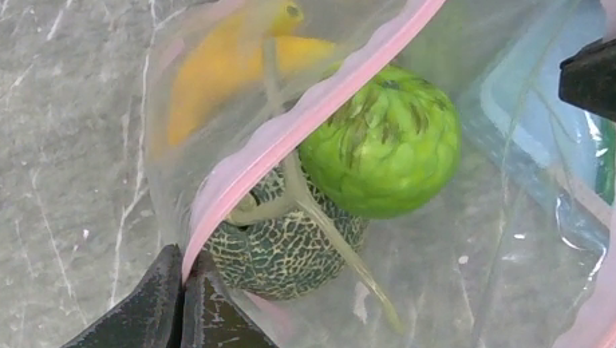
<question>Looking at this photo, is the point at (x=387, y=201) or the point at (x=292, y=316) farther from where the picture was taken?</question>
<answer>The point at (x=292, y=316)</answer>
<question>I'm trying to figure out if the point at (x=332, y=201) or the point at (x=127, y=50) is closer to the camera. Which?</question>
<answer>The point at (x=332, y=201)</answer>
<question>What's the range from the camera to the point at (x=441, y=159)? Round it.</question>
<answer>9 inches</answer>
